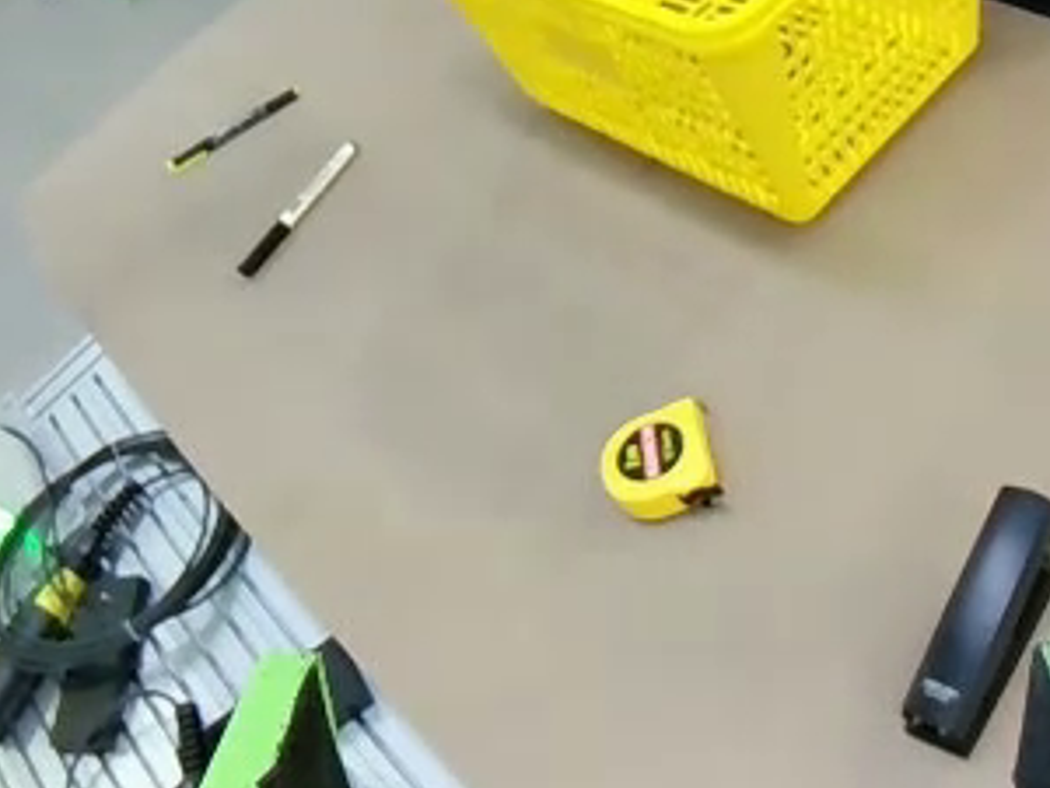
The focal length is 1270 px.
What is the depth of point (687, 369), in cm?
72.5
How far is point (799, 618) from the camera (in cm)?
60.0
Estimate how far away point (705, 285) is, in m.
0.761
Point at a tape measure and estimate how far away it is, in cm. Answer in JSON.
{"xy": [656, 467], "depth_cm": 66.0}
